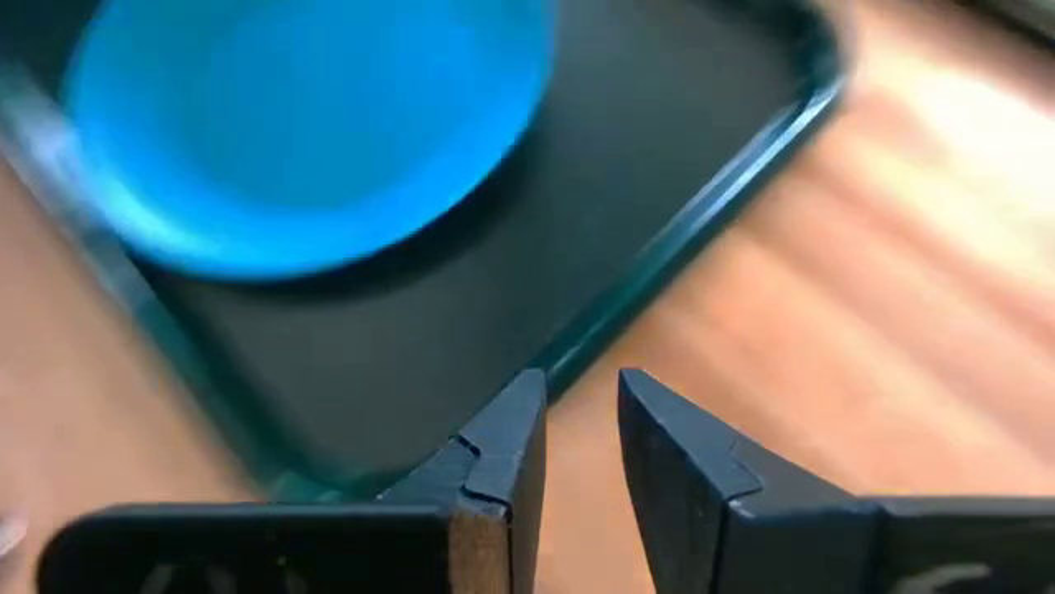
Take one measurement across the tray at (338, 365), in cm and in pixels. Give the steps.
Physical size: about 32.2 cm
Edges: (173, 363), (833, 105)
Size in pixels = sqrt((833 - 173)^2 + (363 - 105)^2) = 709 px
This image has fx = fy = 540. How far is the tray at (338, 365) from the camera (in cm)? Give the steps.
Distance from the camera = focal length * physical size / size in pixels = 540 * 32.2 / 709 = 24.5 cm
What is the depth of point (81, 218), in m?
0.26
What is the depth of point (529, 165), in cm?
26.8
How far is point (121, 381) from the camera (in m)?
0.24
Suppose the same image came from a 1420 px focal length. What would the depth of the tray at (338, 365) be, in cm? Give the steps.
Distance from the camera = focal length * physical size / size in pixels = 1420 * 32.2 / 709 = 64.5 cm
